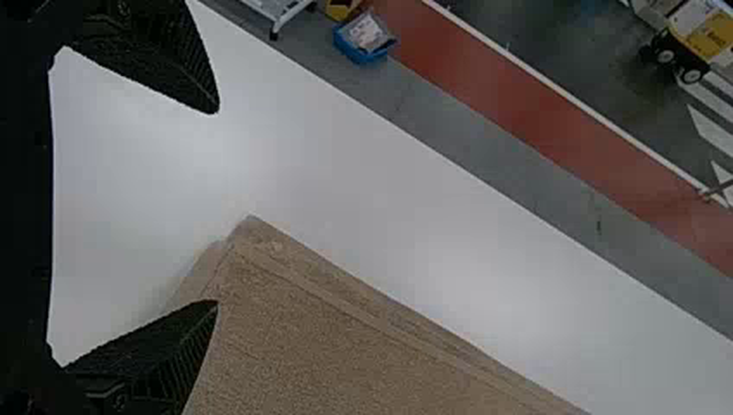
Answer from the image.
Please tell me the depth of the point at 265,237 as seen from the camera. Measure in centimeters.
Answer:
Approximately 29.1 centimeters
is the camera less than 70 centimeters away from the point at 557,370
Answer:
Yep
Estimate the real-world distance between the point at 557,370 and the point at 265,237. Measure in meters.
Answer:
Approximately 0.287 meters
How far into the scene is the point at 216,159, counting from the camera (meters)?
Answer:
Approximately 0.312 meters
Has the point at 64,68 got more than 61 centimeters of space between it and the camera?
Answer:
Nope
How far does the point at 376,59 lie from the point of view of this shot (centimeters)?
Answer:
Approximately 197.2 centimeters
